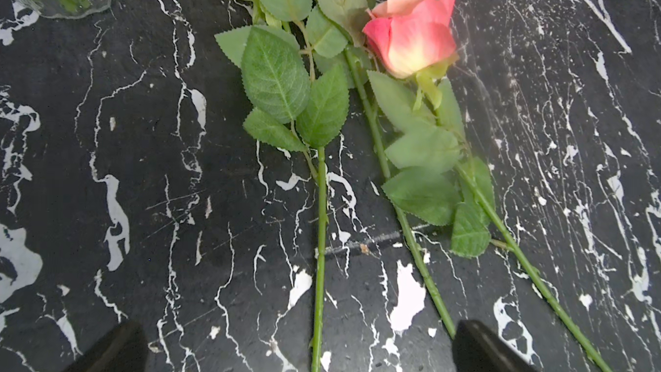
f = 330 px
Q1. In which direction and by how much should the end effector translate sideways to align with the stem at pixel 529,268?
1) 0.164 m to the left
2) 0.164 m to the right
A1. 2

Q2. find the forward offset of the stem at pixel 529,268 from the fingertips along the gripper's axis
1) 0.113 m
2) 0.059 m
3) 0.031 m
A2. 1

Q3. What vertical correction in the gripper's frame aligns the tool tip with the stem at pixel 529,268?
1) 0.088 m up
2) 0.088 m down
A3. 2

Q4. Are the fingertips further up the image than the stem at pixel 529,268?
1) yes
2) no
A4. 2

